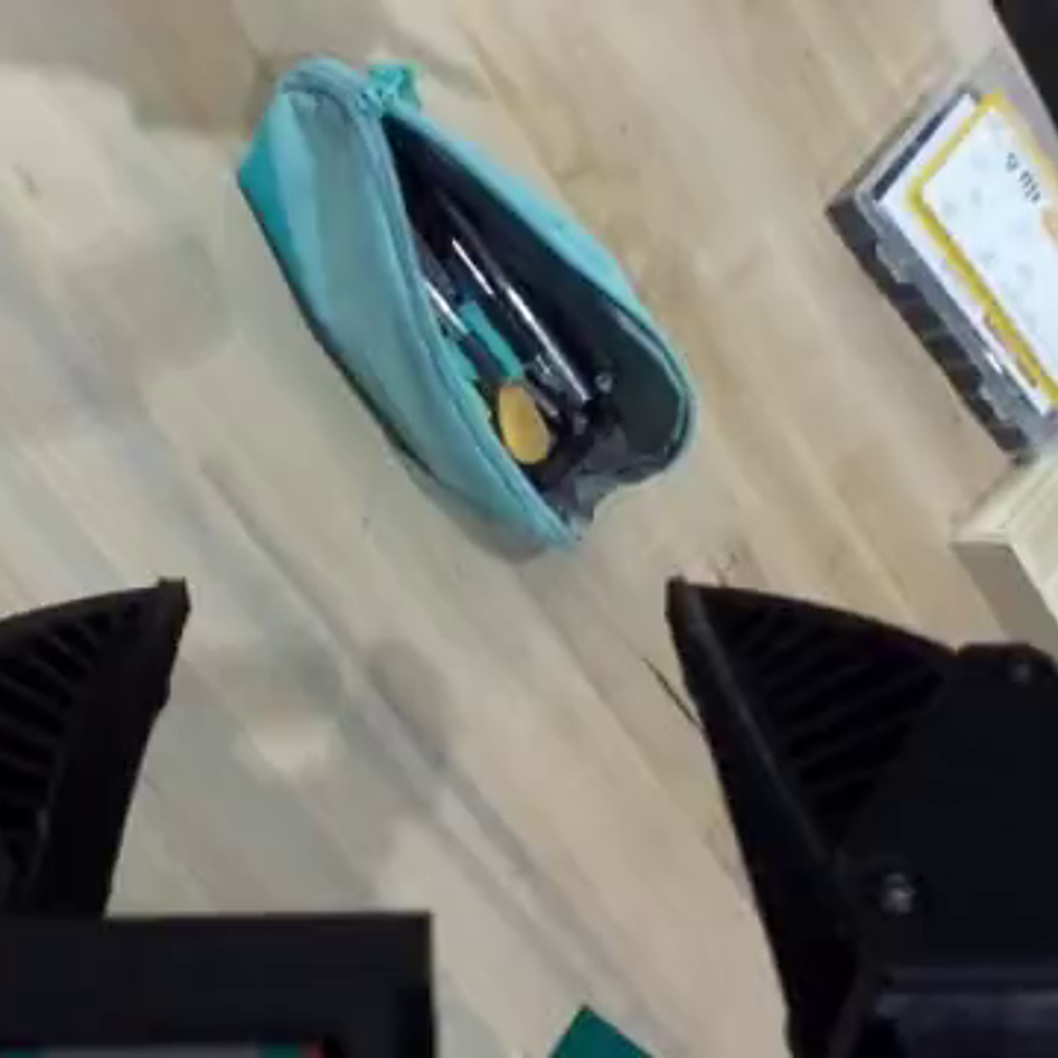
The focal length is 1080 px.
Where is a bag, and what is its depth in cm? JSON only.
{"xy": [351, 157], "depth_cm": 42.3}
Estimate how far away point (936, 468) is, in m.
0.624
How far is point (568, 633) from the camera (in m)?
0.540
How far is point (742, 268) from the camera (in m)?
0.576
